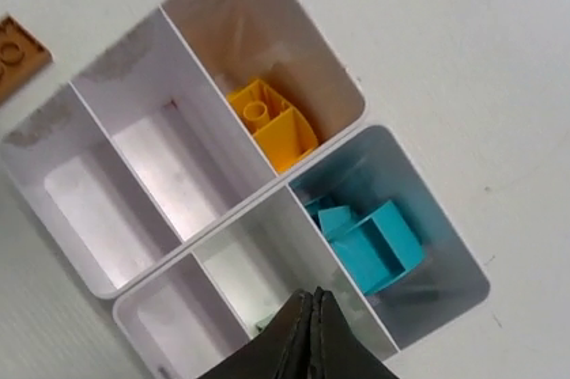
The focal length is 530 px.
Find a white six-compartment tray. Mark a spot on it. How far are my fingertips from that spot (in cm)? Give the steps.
Where the fingertips would meet: pixel (312, 303), depth ≈ 14.9 cm
White six-compartment tray: pixel (161, 140), depth ≈ 33.7 cm
Forward = object depth − fingertip depth = 33.7 − 14.9 = 18.8 cm
Right of the fingertips ≈ -10.4 cm
Down from the fingertips ≈ -8.2 cm
Straight-line distance = √(forward² + right² + down²) = √(18.8² + (-10.4)² + (-8.2)²) = 23.0 cm
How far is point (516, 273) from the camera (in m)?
0.392
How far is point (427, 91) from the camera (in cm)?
39.0
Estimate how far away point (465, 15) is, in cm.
40.5
